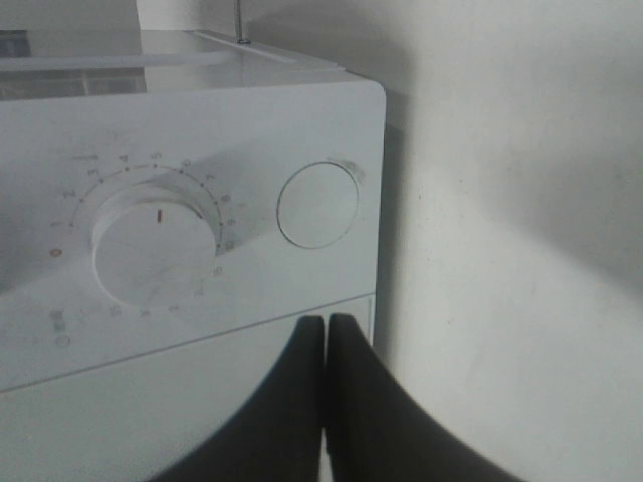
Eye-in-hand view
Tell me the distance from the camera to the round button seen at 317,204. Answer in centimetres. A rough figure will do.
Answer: Approx. 19 cm
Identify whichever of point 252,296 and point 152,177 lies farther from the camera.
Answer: Point 252,296
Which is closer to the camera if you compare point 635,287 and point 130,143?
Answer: Point 635,287
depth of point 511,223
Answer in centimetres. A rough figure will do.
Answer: Approx. 17 cm
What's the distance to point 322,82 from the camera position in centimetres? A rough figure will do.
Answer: Approx. 18 cm
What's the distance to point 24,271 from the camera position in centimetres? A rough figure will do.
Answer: Approx. 16 cm
